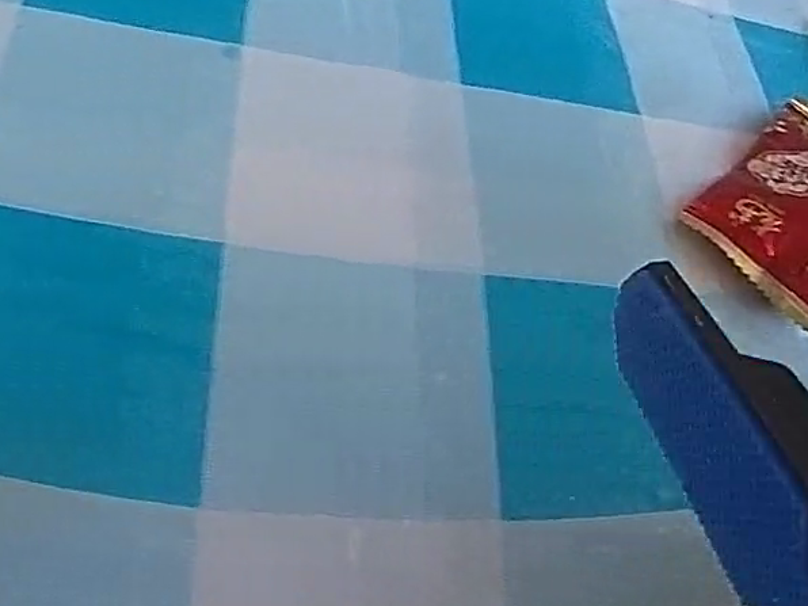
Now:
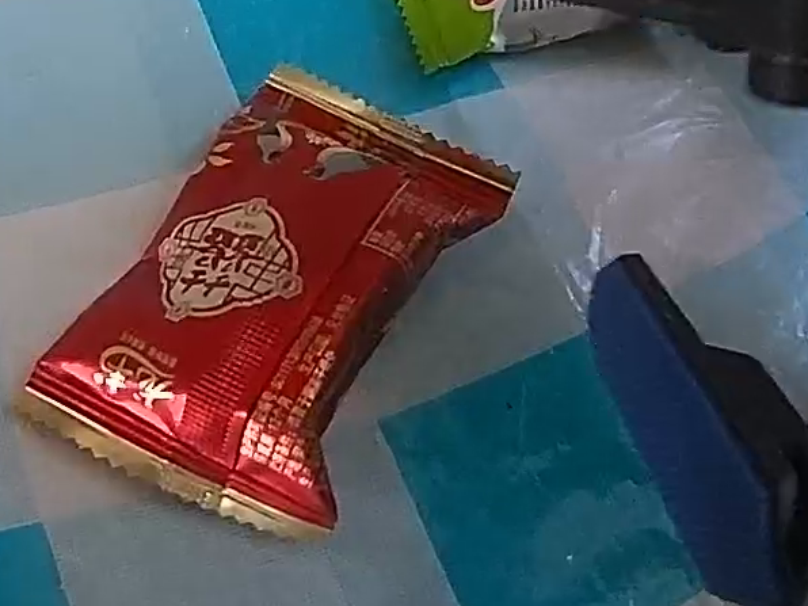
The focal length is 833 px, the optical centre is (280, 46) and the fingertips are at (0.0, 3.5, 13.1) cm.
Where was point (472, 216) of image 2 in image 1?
out of view
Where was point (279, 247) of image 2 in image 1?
out of view
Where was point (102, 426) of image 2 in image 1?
[731, 242]
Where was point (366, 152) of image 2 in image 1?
out of view
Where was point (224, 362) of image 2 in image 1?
[807, 221]
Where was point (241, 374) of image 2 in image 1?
out of view
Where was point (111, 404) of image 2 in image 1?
[741, 229]
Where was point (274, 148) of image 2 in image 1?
out of view
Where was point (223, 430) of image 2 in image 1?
[803, 254]
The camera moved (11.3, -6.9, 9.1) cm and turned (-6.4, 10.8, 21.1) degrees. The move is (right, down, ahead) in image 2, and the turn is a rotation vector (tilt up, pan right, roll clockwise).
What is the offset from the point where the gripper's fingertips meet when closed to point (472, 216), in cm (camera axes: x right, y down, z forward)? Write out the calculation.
Same point in image 1: out of view, so can't triangulate
Estimated depth ~ 14.0 cm
Right of the camera ~ 3.3 cm
Down from the camera ~ 3.0 cm
Offset = (right, down, depth) - fingertips = (3.3, 3.0, 14.0) - (0.0, 3.5, 13.1) = (3.3, -0.5, 0.9) cm
Is that point where the fingertips would close? maybe
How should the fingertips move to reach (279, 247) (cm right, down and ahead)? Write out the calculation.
Same point in image 1: out of view, so can't triangulate
Estimated depth ~ 12.9 cm
Right of the camera = (x - centre x) * depth / focal length = (279 - 280) * 12.9 / 833 = 0.0 cm
Down from the camera = (y - centre y) * depth / focal length = (247 - 46) * 12.9 / 833 = 3.1 cm
Offset = (right, down, depth) - fingertips = (0.0, 3.1, 12.9) - (0.0, 3.5, 13.1) = (0.0, -0.4, -0.2) cm
Is that point where the fingertips would close? yes
